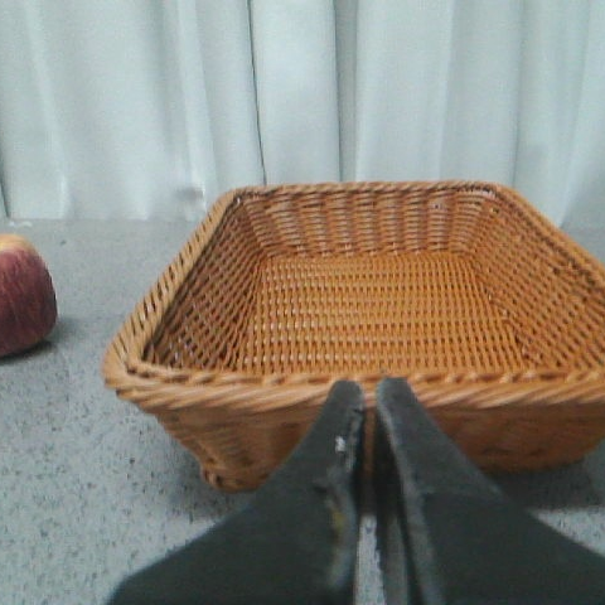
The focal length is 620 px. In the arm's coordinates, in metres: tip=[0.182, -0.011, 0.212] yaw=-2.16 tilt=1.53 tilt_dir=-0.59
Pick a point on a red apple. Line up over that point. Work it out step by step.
Red apple: pixel (9, 296)
Going straight down, the gripper lands: below the image
Gap right in the image ≈ -0.199 m
Gap up in the image ≈ 0.236 m
Image right, in the arm's axes = (cos(yaw), sin(yaw)) = (cos(-2.16), sin(-2.16)) = (-0.556, -0.831)
Image up, in the arm's axes = (-sin(yaw), cos(yaw)) = (0.831, -0.556)
Move = gap right * image right + gap up * image up = -0.199 * (-0.556, -0.831) + 0.236 * (0.831, -0.556) = (0.307, 0.034) m
New position = tip + move = (0.182, -0.011) + (0.307, 0.034) = (0.489, 0.023) m
Distance to move = sqrt(0.307^2 + 0.034^2) = 0.309 m
Lined up already (within 0.02 m)? 0.309 >= 0.02, so no
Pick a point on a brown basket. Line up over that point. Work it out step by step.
Brown basket: pixel (444, 286)
Going straight down, the gripper lands: below the image
Gap right in the image ≈ 0.067 m
Gap up in the image ≈ 0.330 m
Image right, in the arm's axes = (cos(yaw), sin(yaw)) = (cos(-2.16), sin(-2.16)) = (-0.556, -0.831)
Image up, in the arm's axes = (-sin(yaw), cos(yaw)) = (0.831, -0.556)
Move = gap right * image right + gap up * image up = 0.067 * (-0.556, -0.831) + 0.330 * (0.831, -0.556) = (0.237, -0.239) m
New position = tip + move = (0.182, -0.011) + (0.237, -0.239) = (0.419, -0.250) m
Distance to move = sqrt(0.237^2 + (-0.239)^2) = 0.337 m
Lined up already (within 0.02 m)? 0.337 >= 0.02, so no
